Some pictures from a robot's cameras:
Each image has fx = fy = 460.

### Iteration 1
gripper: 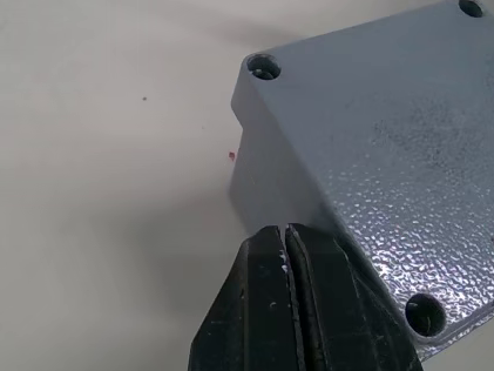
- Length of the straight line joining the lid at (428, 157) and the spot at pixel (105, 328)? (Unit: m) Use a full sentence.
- From the lid at (428, 157) to the spot at pixel (105, 328) it is 0.09m.

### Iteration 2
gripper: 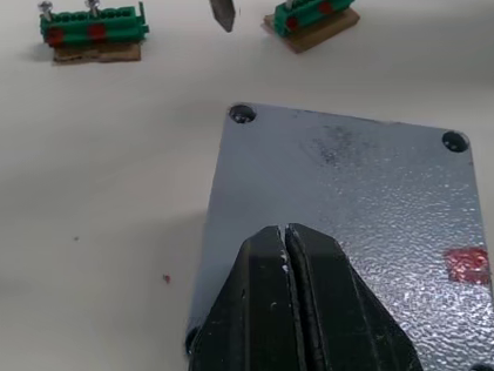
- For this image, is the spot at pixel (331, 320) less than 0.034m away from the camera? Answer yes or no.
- No
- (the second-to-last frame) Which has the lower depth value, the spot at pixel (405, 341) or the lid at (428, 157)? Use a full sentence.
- Of the spot at pixel (405, 341) and the lid at (428, 157), the one in front from the camera's view is the spot at pixel (405, 341).
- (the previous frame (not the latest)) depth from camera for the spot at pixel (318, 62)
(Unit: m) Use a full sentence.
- In camera coordinates, the spot at pixel (318, 62) has a depth of 0.11m.
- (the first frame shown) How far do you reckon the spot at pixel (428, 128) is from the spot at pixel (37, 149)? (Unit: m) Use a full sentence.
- In the real scene, the spot at pixel (428, 128) and the spot at pixel (37, 149) are separated by 0.12m, point to point.
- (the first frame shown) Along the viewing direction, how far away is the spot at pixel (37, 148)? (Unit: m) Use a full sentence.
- Along the camera's viewing axis, the spot at pixel (37, 148) is 0.15m out.
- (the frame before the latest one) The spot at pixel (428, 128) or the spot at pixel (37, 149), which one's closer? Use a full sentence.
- Between the spot at pixel (428, 128) and the spot at pixel (37, 149), the nearer to the camera turns out to be the spot at pixel (428, 128).
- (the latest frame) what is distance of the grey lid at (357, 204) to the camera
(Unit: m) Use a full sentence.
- The grey lid at (357, 204) has a depth from the camera of 0.12m.
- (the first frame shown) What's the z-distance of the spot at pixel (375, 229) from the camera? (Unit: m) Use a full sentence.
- The spot at pixel (375, 229) has a depth from the camera of 0.09m.
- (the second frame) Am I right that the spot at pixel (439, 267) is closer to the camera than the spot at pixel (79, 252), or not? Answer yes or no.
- Yes
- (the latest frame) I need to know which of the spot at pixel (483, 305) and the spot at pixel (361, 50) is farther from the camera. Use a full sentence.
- Comparing the spot at pixel (361, 50) and the spot at pixel (483, 305), the more distant object is the spot at pixel (361, 50).
